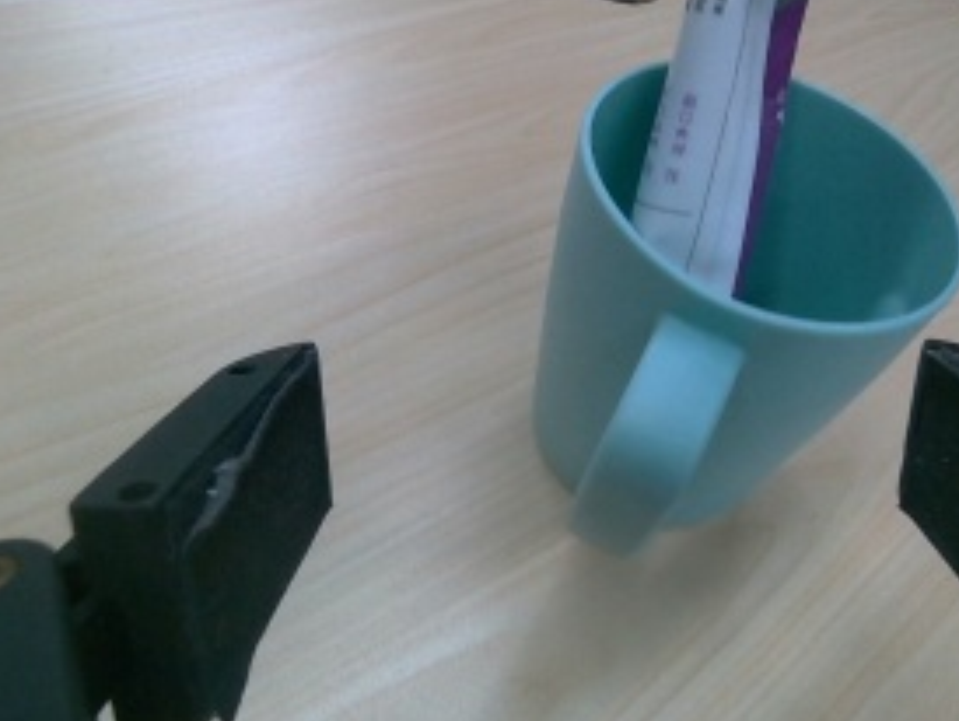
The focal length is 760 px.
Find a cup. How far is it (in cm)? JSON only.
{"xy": [694, 379], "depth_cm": 13.4}
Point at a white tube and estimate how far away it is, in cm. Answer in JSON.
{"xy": [719, 117], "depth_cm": 16.5}
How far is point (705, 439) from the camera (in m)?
0.130
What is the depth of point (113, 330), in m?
0.222
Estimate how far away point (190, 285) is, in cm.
23.8
